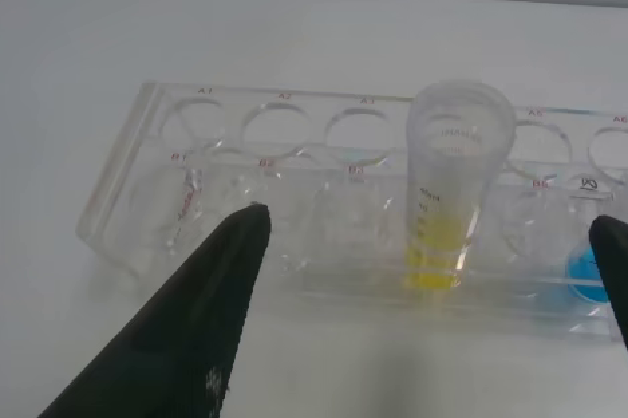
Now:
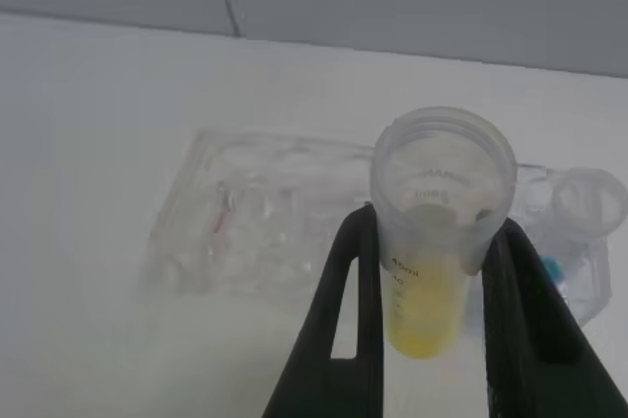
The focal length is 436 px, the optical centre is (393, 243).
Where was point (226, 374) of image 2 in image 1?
hidden
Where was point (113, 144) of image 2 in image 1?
[36, 111]
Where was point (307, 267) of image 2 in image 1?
[300, 258]
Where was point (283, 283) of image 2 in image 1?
[270, 281]
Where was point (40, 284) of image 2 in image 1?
out of view
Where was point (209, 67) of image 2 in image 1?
[157, 11]
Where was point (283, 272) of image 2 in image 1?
[269, 267]
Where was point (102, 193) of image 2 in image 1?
[25, 176]
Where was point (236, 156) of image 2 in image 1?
[199, 120]
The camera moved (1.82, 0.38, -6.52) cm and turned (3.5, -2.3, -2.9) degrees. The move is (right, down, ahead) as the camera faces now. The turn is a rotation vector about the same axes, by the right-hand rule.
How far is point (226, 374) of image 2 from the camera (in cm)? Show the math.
In image 1: hidden, so can't triangulate
Depth: about 26.0 cm
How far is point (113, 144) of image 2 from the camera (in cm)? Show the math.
In image 1: (36, 111)
Lens distortion: small
Corrected for the turn = (36, 111) rotated by (-3.5, 2.3, 2.9) degrees = (76, 127)
Disparity in x = 76 - 113 = -37 px
Pixels from centre = 76 - 393 = -317 px
Depth = (focal length * move right - pixels from centre * move ahead) / disparity = (436 * 1.82 - (-317) * (-6.52)) / (-37) = (793.52 - 2066.84) / (-37) = -1273.32 / (-37) = 34.4 cm
